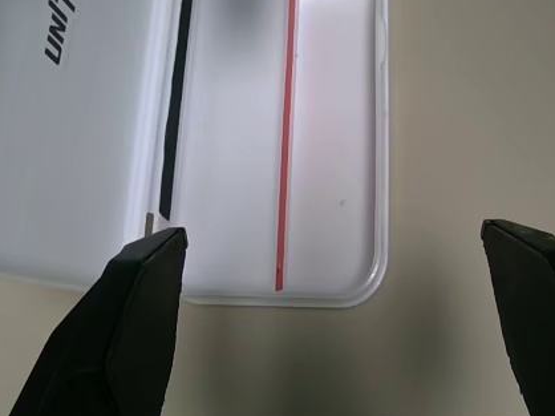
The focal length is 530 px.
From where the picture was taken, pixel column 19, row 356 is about 0.203 m away.
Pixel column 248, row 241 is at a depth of 0.197 m.
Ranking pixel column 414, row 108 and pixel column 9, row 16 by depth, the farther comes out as pixel column 414, row 108.
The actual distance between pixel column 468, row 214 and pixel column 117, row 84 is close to 0.138 m.
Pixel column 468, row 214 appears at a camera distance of 0.185 m.
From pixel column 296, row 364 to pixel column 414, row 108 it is 0.106 m.
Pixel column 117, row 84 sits 0.201 m from the camera.
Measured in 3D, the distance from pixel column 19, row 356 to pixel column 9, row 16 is 0.124 m.
